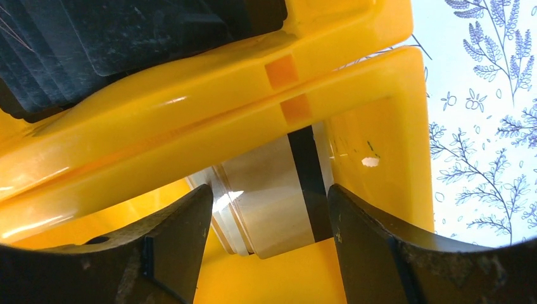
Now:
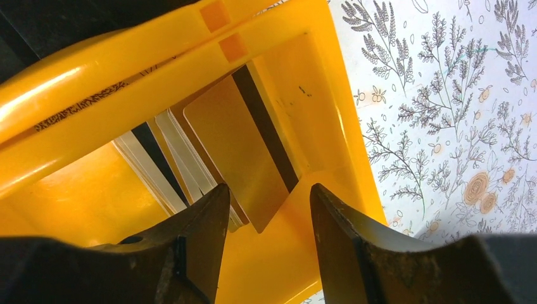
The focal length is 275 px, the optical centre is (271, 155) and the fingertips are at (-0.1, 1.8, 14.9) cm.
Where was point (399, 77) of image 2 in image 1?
[510, 81]
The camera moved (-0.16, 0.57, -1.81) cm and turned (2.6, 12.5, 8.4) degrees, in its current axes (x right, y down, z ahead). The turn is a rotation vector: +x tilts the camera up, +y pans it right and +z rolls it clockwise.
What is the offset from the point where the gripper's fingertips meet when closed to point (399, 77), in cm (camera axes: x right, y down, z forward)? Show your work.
Match in image 1: (510, 81)
Lens distortion: small
Without the rotation = (510, 81) rotated by (-2.6, -12.5, -8.4) degrees = (408, 78)
Disparity in x = 408 - 399 = 9 px, too small to triangulate
Depth: about 20.8 cm
Right of the camera = (x - centre x) * depth / focal length = (399 - 271) * 20.8 / 275 = 9.7 cm
Down from the camera = (y - centre y) * depth / focal length = (77 - 155) * 20.8 / 275 = -5.9 cm
Offset = (right, down, depth) - fingertips = (9.7, -5.9, 20.8) - (-0.1, 1.8, 14.9) = (9.8, -7.7, 5.9) cm
Would the fingertips close on that exact spot? no
